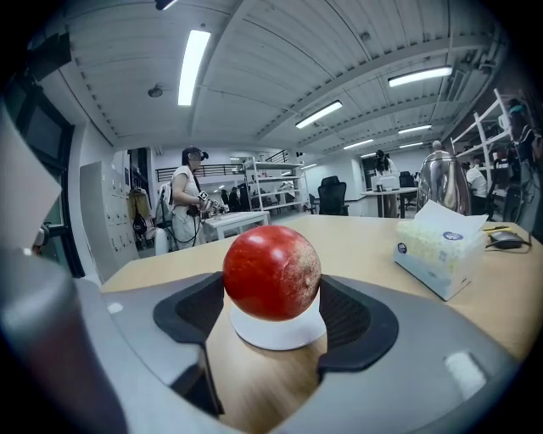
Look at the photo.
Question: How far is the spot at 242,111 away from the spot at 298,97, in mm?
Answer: 1221

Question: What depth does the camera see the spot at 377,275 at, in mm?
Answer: 171

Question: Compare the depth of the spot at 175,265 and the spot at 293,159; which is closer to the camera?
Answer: spot at 175,265

